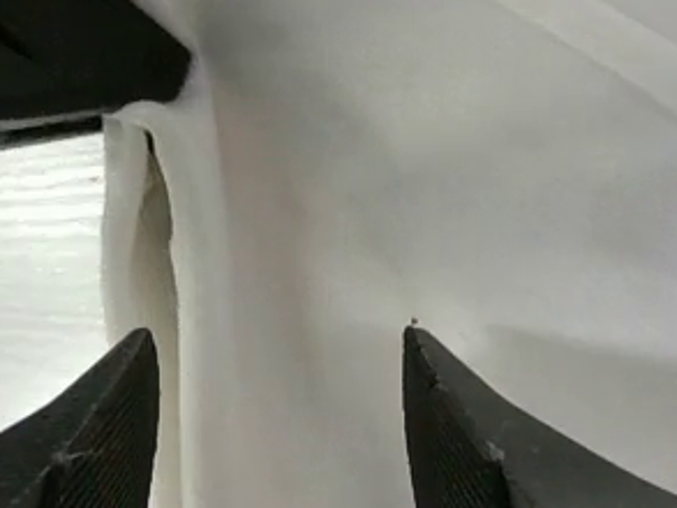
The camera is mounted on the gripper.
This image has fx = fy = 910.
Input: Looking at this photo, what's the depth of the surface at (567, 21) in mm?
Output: 151
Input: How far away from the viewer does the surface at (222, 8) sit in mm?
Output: 187
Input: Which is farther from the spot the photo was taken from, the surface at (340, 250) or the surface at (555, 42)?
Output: surface at (340, 250)
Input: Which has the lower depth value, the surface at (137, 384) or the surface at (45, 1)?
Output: surface at (137, 384)
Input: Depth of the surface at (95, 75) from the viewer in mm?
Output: 171
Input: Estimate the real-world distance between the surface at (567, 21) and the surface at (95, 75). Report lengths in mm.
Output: 87
